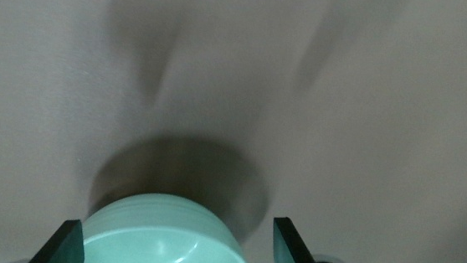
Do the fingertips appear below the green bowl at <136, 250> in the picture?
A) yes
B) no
B

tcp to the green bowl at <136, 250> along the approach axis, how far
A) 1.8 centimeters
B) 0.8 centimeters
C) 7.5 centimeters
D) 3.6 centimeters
C

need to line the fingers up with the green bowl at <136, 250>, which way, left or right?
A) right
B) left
B

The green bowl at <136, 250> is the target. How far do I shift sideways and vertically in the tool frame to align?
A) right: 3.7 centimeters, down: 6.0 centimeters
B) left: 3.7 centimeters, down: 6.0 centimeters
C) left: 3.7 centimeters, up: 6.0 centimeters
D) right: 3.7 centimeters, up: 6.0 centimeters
B

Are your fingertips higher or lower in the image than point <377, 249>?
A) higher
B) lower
A

